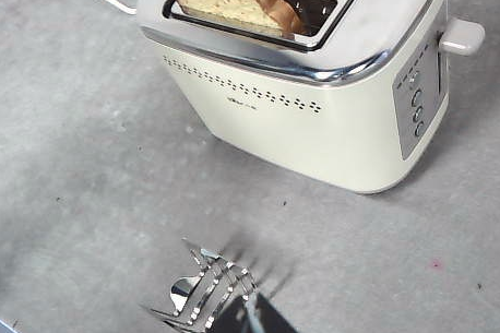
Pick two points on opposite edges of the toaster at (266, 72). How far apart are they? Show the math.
Physical span ≈ 24.3 cm
Opposite edges: (168, 72), (448, 72)
Span in the image = 448 - 168 = 280 px
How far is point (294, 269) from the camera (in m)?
0.468
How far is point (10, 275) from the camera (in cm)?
58.5
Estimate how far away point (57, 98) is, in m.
0.704
